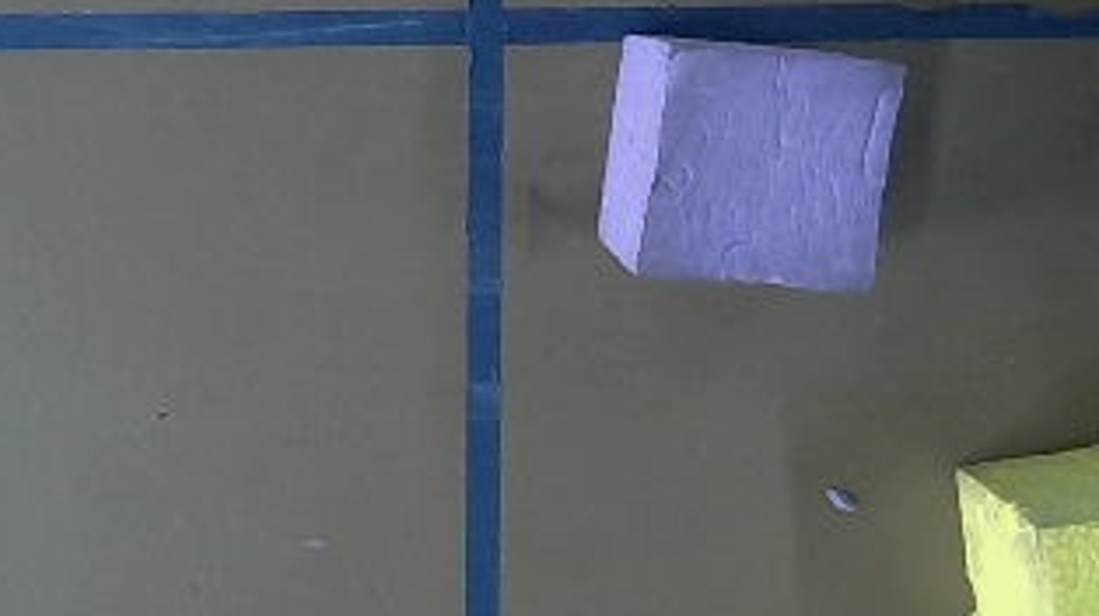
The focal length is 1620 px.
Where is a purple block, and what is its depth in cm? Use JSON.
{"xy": [750, 148], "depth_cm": 39.9}
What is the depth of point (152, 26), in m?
0.442
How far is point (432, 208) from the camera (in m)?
0.455
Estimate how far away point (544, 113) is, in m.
0.452
